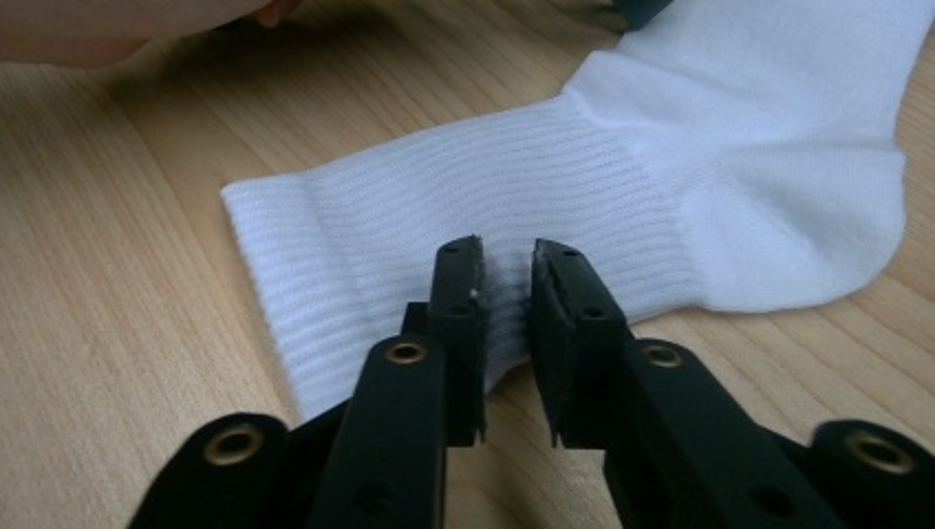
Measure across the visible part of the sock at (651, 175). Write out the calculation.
Actual size ≈ 17.2 cm
Endpoints: (252, 271), (894, 117)
Size in pixels = √((894 − 252)² + (271 − 117)²) = 660 px
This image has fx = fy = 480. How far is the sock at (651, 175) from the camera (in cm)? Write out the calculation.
Depth = focal length × actual size ÷ size in pixels = 480 × 17.2 ÷ 660 = 12.5 cm
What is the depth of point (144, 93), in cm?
14.8
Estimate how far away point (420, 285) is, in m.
0.104
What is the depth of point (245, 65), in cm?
15.4
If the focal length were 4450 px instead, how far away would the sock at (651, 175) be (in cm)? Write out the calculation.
Depth = focal length × actual size ÷ size in pixels = 4450 × 17.2 ÷ 660 = 116.0 cm
